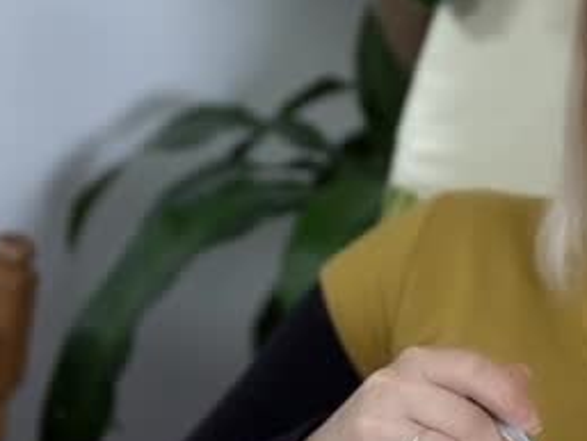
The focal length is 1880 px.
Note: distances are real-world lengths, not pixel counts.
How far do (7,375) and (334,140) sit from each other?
0.63 meters

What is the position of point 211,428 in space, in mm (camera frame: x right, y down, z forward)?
(-50, 126, 1146)

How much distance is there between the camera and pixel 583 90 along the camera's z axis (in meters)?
1.07

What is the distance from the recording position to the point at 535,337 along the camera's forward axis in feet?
3.58

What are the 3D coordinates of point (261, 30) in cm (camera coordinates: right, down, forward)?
(-3, -19, 190)

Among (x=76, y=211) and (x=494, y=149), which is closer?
(x=494, y=149)

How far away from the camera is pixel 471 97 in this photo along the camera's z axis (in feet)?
4.49

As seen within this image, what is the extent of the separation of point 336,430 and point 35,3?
0.98m

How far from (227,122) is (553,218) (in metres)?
0.71

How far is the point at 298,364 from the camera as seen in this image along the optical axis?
1.15m

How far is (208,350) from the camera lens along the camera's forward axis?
203 centimetres

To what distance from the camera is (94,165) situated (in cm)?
194

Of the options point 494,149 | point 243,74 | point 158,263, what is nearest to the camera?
point 494,149

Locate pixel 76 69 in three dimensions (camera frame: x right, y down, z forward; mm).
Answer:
(-217, -151, 1886)

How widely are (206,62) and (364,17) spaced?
25cm

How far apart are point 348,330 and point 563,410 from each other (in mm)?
155

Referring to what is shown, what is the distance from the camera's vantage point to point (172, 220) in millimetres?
1626

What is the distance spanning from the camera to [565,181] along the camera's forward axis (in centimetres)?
110

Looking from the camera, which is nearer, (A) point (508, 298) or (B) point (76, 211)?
(A) point (508, 298)

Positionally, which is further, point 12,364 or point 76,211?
point 76,211

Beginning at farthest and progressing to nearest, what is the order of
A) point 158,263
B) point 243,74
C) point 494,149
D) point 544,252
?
1. point 243,74
2. point 158,263
3. point 494,149
4. point 544,252

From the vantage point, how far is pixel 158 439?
6.76 ft

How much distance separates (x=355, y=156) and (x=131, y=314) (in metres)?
0.28
